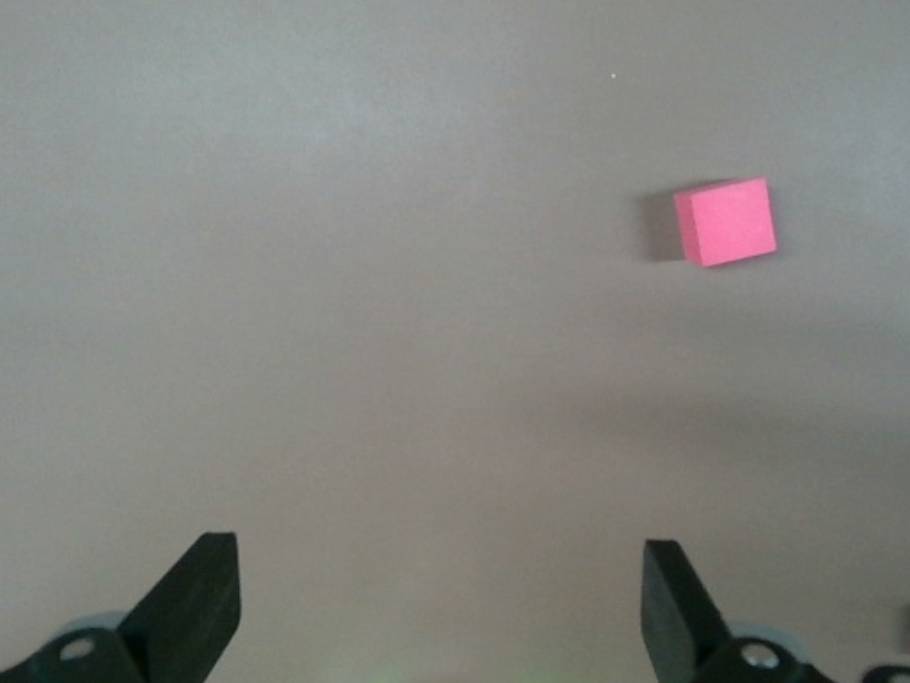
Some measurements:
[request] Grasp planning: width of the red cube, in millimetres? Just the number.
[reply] 69
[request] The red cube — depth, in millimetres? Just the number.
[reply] 543
